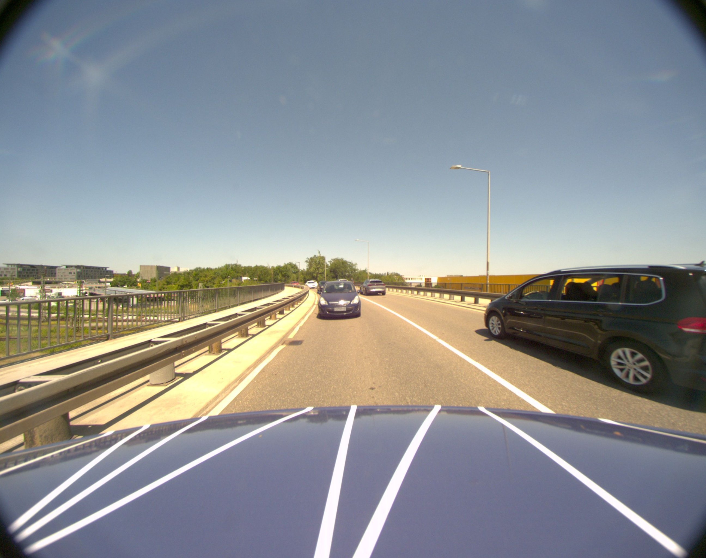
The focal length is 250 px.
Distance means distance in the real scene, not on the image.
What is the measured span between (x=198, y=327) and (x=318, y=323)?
3.90 m

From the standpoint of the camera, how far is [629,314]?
3.50 meters

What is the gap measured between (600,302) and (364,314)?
8580 millimetres

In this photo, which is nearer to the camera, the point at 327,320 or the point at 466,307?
the point at 327,320

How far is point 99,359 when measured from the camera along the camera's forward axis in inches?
187

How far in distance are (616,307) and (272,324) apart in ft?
27.2

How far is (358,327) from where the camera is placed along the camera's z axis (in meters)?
8.53

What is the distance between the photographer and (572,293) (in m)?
4.19

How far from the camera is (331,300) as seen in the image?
9.51 m

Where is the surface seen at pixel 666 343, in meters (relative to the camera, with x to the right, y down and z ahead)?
(3.43, 0.67, 2.73)

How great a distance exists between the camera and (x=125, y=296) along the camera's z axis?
258 feet

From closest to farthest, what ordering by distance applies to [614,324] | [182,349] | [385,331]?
[614,324]
[182,349]
[385,331]

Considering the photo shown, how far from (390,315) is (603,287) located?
25.4 feet

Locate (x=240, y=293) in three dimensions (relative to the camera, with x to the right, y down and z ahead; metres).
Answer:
(-5.90, 0.60, 12.80)

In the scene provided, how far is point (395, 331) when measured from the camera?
25.2ft

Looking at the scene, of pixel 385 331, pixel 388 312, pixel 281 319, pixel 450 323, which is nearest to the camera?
pixel 385 331

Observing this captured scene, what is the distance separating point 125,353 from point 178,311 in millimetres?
2815

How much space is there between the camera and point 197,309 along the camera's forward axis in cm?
883

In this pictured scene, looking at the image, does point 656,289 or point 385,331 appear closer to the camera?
point 656,289

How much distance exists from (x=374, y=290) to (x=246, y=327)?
16.0 meters

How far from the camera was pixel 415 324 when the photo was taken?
29.3 ft

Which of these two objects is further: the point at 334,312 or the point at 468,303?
the point at 468,303

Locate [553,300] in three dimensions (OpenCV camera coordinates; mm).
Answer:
(3544, 343, 4420)
